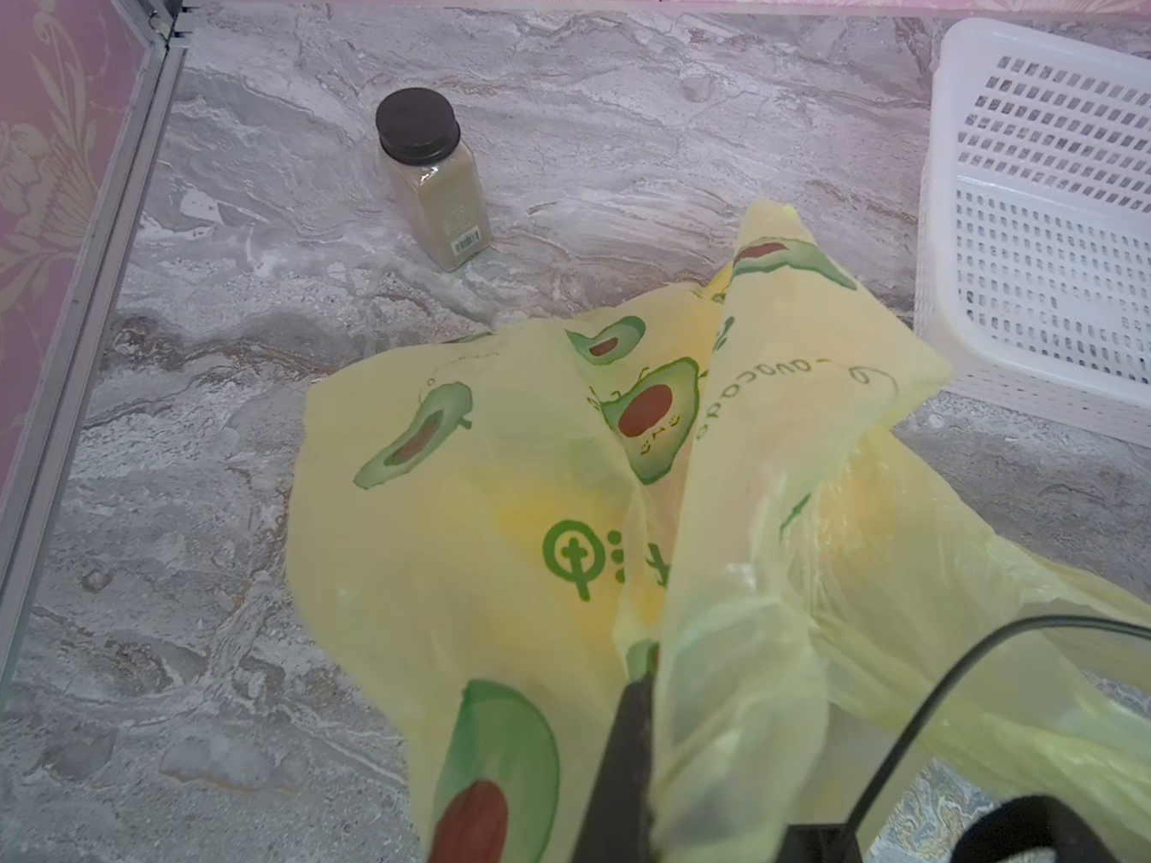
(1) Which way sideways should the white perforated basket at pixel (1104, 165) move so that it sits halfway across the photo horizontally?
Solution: Left
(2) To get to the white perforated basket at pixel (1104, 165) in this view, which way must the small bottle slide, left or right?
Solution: Right
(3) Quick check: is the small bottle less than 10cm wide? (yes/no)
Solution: Yes
